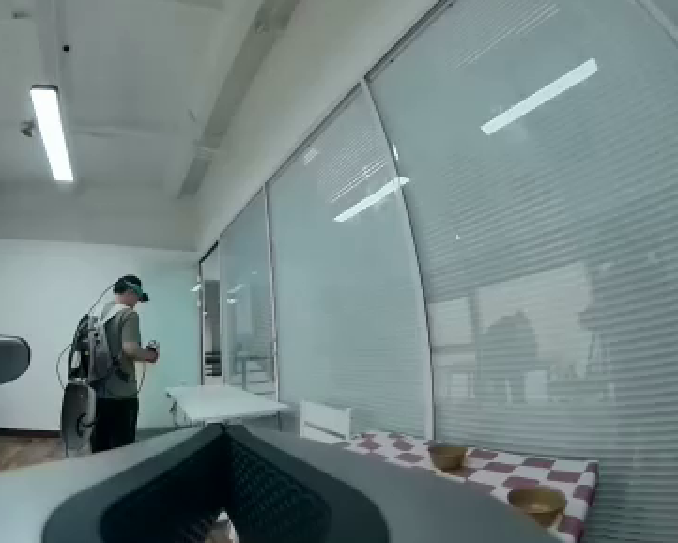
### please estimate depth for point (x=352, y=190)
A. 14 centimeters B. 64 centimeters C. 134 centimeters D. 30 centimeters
C.

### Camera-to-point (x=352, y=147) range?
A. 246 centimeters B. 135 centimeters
B.

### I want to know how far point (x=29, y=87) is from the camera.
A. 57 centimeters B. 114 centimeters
B.

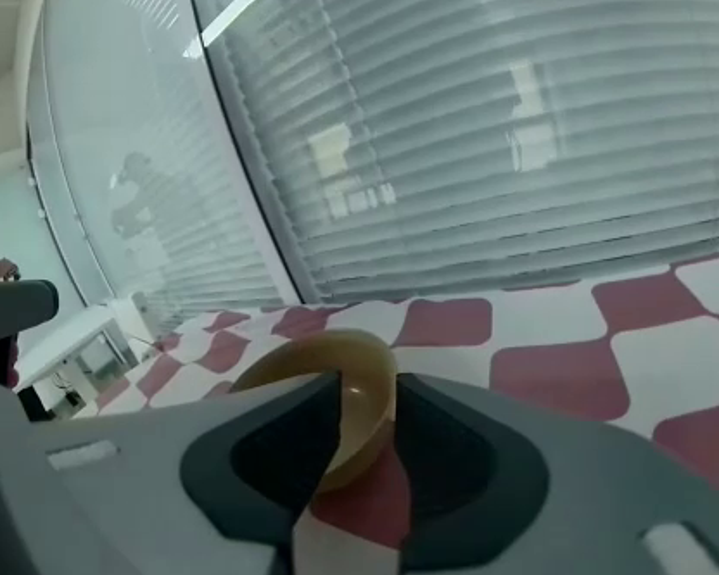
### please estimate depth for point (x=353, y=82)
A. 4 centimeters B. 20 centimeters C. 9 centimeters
B.

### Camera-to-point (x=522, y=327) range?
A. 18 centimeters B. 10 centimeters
A.

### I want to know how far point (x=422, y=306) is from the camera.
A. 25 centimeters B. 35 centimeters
A.

